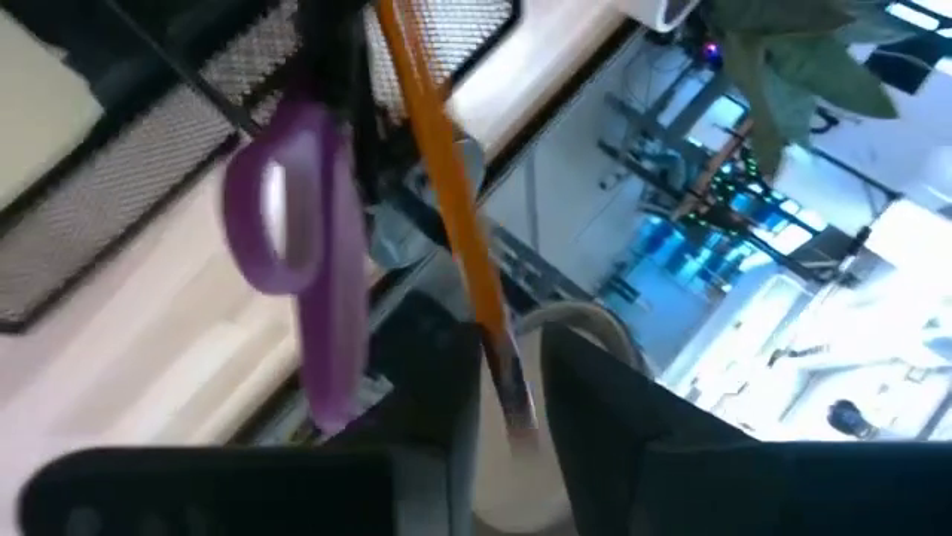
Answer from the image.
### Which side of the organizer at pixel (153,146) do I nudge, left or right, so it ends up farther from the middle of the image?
Right.

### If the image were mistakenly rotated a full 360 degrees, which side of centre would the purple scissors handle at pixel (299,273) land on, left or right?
Left.

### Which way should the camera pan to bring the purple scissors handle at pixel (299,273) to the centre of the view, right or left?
Left.

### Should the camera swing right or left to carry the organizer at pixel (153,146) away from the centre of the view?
Right.

